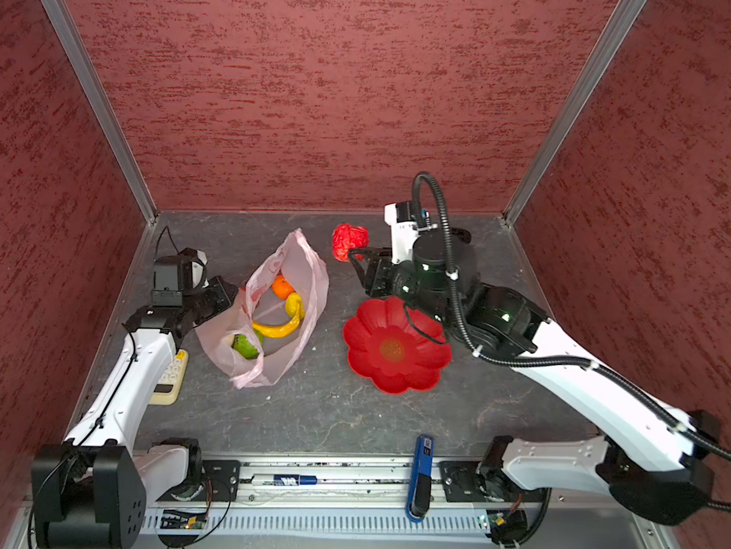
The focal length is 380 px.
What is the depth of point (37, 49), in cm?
76.6
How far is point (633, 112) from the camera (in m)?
0.803
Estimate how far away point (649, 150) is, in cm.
76.6
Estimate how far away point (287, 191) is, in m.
1.203
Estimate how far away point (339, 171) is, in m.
1.136
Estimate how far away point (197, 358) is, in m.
0.919
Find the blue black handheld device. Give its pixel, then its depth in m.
(422, 466), 0.755 m
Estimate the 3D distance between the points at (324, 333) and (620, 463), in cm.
61.7
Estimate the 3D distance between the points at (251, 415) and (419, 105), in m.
0.856
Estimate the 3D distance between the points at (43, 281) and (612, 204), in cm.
125.6
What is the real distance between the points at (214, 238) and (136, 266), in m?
0.252
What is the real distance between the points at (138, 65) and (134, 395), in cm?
77.8
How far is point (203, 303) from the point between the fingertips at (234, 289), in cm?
14.2
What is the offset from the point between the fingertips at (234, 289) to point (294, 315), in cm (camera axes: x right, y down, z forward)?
13.0, 7.3, 9.1
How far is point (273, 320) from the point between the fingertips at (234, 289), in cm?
17.6
